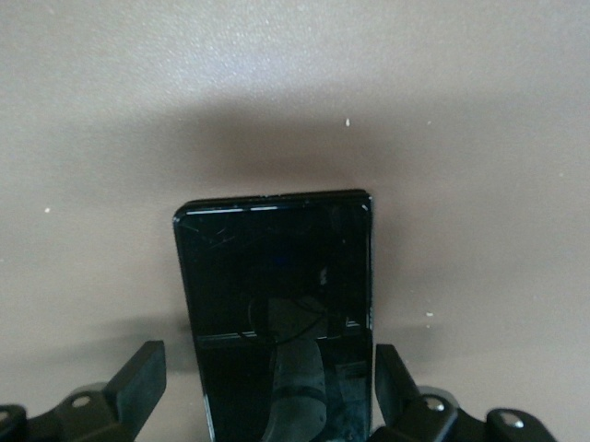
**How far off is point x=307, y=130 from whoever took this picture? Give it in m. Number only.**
0.13

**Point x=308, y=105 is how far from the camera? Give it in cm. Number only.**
12

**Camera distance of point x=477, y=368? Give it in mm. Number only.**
164

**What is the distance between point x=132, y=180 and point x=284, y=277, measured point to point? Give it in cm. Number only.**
7

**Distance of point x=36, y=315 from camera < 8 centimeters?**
No.

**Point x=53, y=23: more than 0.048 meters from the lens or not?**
Yes.

